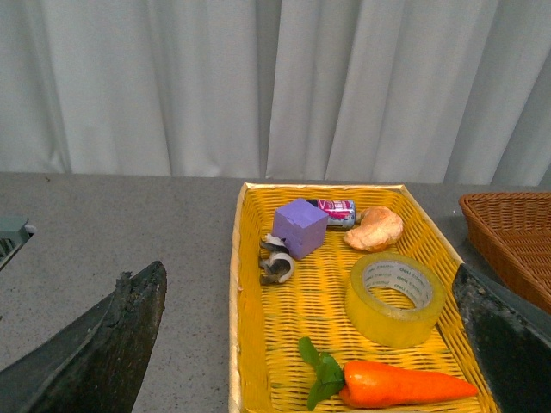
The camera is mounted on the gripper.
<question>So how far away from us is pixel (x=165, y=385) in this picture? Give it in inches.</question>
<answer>Approx. 13.7in</answer>
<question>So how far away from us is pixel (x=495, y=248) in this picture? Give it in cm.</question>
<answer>Approx. 47.8cm</answer>
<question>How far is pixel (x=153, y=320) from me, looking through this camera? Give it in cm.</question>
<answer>Approx. 9.0cm</answer>
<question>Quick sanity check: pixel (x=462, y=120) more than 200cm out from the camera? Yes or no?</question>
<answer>No</answer>
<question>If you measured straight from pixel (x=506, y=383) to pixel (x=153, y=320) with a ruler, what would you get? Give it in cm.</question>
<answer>Approx. 8.7cm</answer>
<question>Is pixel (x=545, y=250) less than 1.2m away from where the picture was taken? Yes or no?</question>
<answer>Yes</answer>
